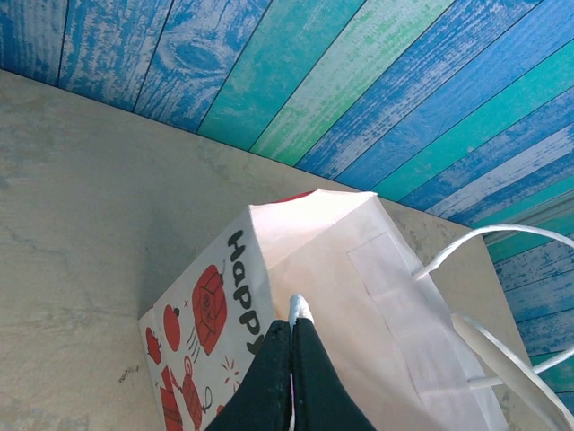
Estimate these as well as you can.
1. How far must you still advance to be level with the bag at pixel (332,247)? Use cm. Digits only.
17
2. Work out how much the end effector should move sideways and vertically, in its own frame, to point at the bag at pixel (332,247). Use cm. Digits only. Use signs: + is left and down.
[-3, 8]
